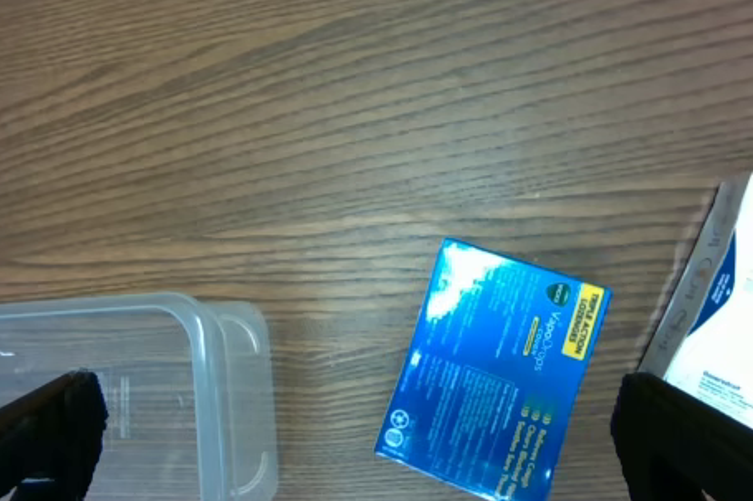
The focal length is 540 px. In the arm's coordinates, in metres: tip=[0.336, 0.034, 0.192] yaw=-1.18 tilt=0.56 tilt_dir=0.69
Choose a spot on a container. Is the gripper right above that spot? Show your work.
Container: pixel (174, 349)
Going straight down, the gripper lands at: (415, 314)
Offset right in the image ≈ -0.145 m
Offset up in the image ≈ -0.027 m
Image right, in the arm's axes = (cos(yaw), sin(yaw)) = (cos(-1.18), sin(-1.18)) = (0.381, -0.925)
Image up, in the arm's axes = (-sin(yaw), cos(yaw)) = (0.925, 0.381)
Move = offset right × image right + offset up × image up = -0.145 × (0.381, -0.925) + (-0.027) × (0.925, 0.381) = (-0.080, 0.124) m
Goal = tip + move = (0.336, 0.034) + (-0.080, 0.124) = (0.256, 0.158) m
Distance to move = √((-0.080)² + 0.124²) = 0.148 m
Lined up (within 0.02 m)? 0.148 ≥ 0.02, so no
